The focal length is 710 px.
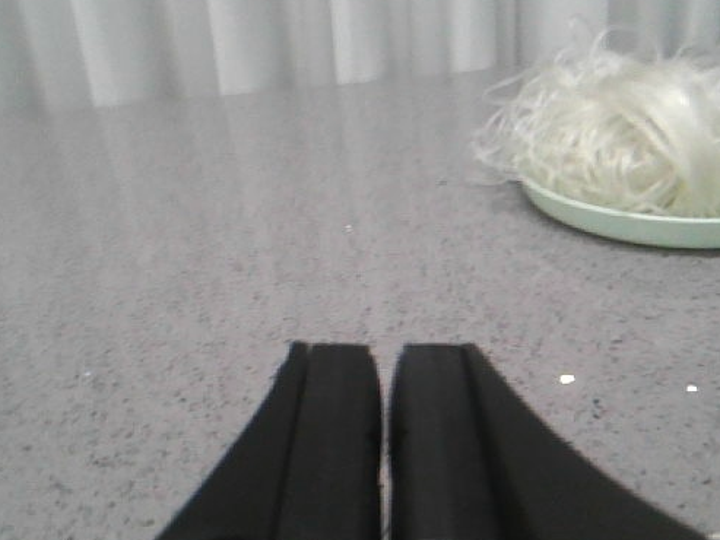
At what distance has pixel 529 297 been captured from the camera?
327 millimetres

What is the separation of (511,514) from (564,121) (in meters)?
0.335

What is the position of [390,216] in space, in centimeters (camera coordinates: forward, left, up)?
(42.6, -1.8, 3.2)

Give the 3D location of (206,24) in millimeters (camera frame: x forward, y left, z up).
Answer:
(747, 161, 258)

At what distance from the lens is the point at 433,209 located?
1.416 ft

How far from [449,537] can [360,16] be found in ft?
2.402

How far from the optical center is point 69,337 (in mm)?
334

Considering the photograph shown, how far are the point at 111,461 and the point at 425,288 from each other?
0.157 m

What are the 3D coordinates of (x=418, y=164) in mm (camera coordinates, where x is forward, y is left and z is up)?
(509, -42, 76)

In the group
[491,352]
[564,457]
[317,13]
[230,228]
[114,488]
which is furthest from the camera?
[317,13]

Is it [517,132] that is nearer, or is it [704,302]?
[704,302]

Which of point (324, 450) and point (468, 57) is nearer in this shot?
point (324, 450)

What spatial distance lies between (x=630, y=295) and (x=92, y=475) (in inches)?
9.02

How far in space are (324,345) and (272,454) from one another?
0.032 meters

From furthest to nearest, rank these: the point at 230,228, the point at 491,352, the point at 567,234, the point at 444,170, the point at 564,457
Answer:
the point at 444,170 → the point at 230,228 → the point at 567,234 → the point at 491,352 → the point at 564,457

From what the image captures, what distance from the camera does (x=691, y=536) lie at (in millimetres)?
67

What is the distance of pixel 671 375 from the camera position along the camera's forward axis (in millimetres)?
267

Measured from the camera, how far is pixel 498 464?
82 millimetres

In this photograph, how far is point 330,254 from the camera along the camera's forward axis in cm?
38.7

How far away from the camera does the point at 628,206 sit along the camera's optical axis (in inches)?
13.79

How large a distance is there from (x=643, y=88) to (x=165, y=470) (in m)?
0.281

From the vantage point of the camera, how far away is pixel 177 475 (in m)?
0.246

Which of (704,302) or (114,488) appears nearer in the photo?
(114,488)
